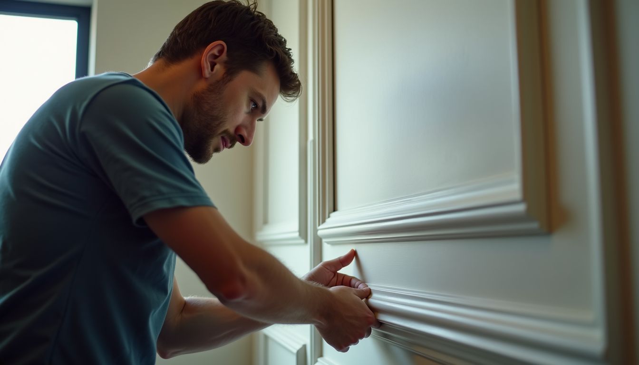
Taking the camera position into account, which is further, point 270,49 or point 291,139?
point 291,139

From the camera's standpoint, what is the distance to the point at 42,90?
190cm

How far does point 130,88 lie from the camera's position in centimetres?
65

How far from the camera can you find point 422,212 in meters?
0.69

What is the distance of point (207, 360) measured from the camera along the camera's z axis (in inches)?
65.8

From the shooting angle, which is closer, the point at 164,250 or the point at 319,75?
the point at 164,250

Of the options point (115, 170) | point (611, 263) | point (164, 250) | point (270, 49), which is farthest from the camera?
point (270, 49)

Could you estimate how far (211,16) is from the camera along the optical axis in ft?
3.25

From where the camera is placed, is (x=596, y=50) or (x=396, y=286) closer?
(x=596, y=50)

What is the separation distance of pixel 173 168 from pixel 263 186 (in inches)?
41.9

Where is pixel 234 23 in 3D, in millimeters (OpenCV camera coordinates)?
(-178, -332, 985)

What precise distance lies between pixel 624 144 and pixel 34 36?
7.00ft

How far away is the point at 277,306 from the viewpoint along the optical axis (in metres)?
0.70

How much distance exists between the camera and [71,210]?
67 centimetres

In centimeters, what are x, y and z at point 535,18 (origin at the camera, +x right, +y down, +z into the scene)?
(25, -19, 55)

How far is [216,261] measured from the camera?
0.60m

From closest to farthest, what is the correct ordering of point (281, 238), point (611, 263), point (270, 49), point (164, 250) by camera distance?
point (611, 263)
point (164, 250)
point (270, 49)
point (281, 238)

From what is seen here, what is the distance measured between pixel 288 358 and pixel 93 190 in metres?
0.89

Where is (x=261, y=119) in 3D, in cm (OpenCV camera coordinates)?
(-13, -14, 107)

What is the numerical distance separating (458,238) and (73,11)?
1.91m

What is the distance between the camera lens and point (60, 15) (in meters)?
1.92

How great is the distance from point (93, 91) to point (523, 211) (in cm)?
57

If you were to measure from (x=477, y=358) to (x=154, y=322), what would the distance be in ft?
1.82
